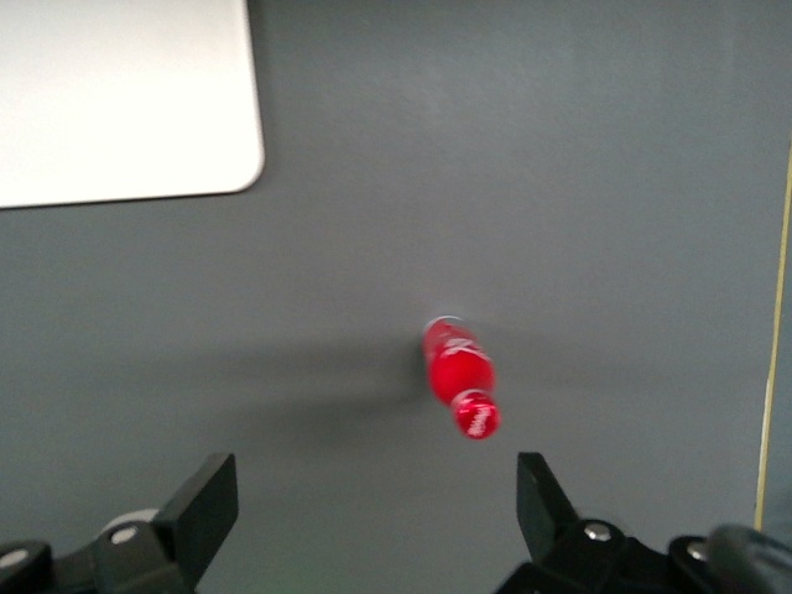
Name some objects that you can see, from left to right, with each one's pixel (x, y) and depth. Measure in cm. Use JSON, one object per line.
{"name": "white rectangular board", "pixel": [114, 99], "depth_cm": 42.6}
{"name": "red bottle", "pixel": [459, 373], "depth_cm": 34.8}

